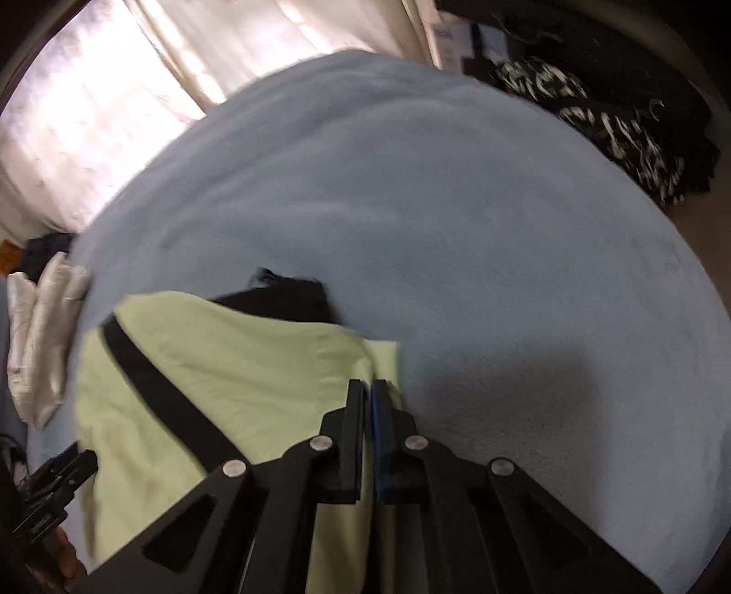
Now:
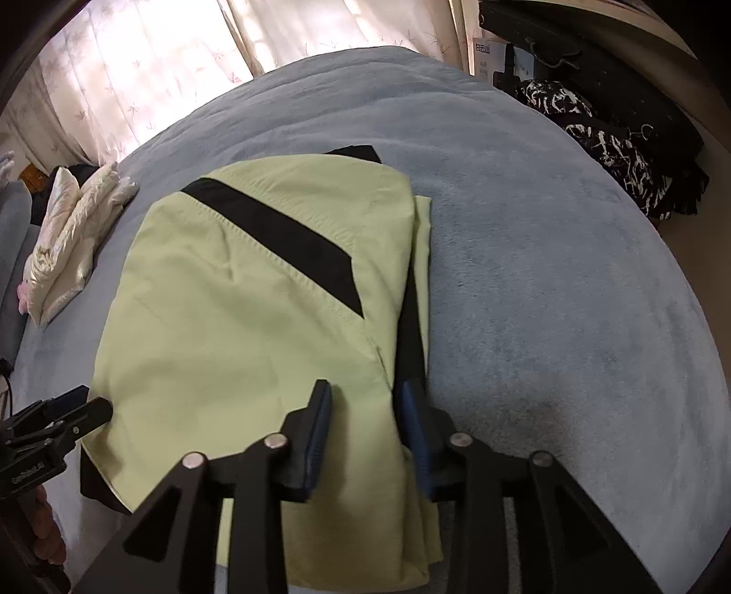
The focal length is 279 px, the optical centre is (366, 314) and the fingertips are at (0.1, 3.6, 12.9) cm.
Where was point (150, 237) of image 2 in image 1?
[87, 394]
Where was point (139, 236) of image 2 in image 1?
[78, 387]
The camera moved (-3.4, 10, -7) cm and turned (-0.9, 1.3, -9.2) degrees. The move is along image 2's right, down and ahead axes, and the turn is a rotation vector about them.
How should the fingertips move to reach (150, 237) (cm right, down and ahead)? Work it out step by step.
Match in image 1: (87, 394)
Lens distortion: too large to triangulate
Depth by eye ≈ 18.9 cm
Right of the camera ≈ -19.6 cm
Down from the camera ≈ -7.0 cm
From the fingertips = (right, down, depth) − fingertips = (-19.6, -7.0, 18.9) − (0.1, 3.6, 12.9) = (-19.7, -10.6, 6.0) cm
If I closed now, would that point be between the fingertips? no
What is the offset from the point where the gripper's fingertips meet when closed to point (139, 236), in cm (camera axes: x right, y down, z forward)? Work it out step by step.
Match in image 1: (78, 387)
Lens distortion: too large to triangulate
Depth by eye ≈ 19.3 cm
Right of the camera ≈ -21.8 cm
Down from the camera ≈ -7.5 cm
From the fingertips = (right, down, depth) − fingertips = (-21.8, -7.5, 19.3) − (0.1, 3.6, 12.9) = (-21.9, -11.1, 6.4) cm
If I closed now, would that point be between the fingertips? no
